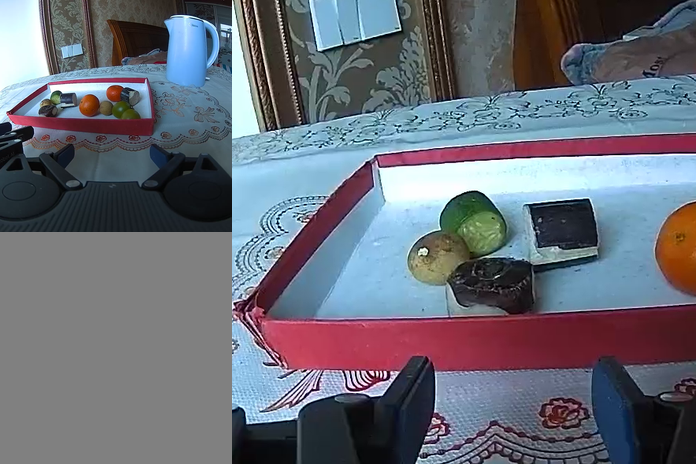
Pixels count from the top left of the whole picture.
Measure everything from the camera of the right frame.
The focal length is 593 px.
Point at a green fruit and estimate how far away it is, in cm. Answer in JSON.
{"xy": [475, 211], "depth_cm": 31.5}
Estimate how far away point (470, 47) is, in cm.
122.5
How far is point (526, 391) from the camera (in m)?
0.229
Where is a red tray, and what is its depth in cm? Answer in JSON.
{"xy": [600, 331], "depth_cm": 22.1}
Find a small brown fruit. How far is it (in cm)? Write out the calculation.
Position in the image: (436, 256)
Opposite edges: (414, 279), (458, 234)
Apparent span = √((458 - 414)² + (279 - 234)²) = 63 px
Physical span ≈ 3.2 cm
Distance from the camera = focal length · physical span / apparent span = 593 · 3.2 / 63 = 30.1 cm
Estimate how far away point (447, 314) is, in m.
0.283
